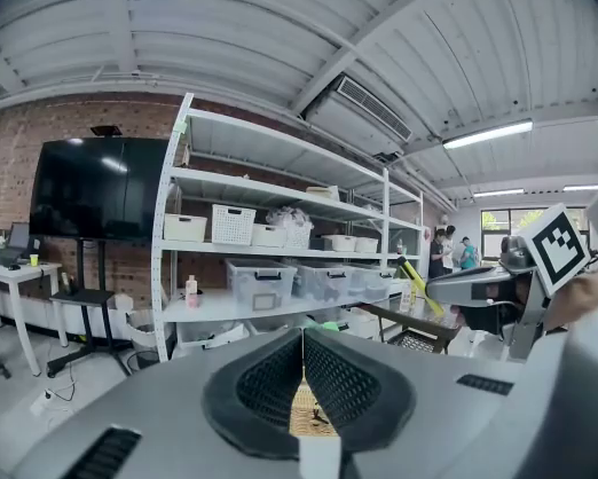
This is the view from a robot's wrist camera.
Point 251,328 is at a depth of 1.1 m.
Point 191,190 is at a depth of 1.2 m.
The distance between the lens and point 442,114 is 1.6 m.
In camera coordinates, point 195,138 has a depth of 1.2 m.
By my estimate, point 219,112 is 1.6 m from the camera.
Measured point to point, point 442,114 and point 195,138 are 2.9 m apart.
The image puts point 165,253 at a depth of 1.3 m.
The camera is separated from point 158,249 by 0.8 m.
